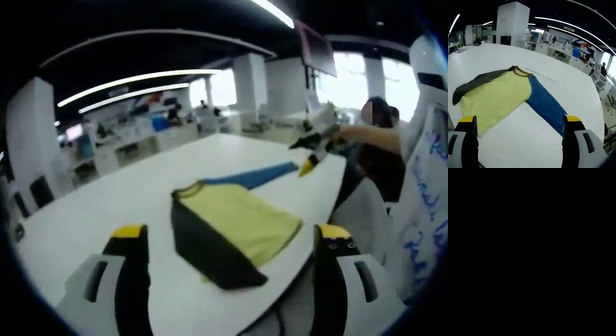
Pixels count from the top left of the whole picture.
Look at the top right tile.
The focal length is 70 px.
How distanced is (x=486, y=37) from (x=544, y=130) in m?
7.896

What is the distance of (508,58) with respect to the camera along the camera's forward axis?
67.6cm

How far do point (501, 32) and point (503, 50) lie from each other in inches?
97.53

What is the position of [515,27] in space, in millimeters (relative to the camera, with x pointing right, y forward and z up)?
(-549, 2191, 2183)

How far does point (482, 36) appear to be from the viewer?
186.38 inches

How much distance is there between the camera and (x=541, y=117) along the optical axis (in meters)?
0.269

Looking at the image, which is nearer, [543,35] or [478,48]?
[478,48]

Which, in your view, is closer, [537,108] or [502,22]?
[537,108]

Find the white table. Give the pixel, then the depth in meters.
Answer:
(577, 95), 0.428 meters

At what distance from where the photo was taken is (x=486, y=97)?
272 mm

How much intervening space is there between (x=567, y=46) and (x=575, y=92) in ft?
6.816

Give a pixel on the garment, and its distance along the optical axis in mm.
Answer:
(496, 95), 299 mm

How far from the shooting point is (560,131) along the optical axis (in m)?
0.229

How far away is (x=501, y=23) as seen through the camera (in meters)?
2.165

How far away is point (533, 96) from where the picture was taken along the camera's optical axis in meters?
0.343

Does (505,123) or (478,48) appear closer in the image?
(505,123)

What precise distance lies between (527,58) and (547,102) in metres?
0.543

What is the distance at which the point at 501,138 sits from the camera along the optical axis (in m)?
0.171

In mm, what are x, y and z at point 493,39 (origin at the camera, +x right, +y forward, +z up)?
(-1844, 2870, 2266)
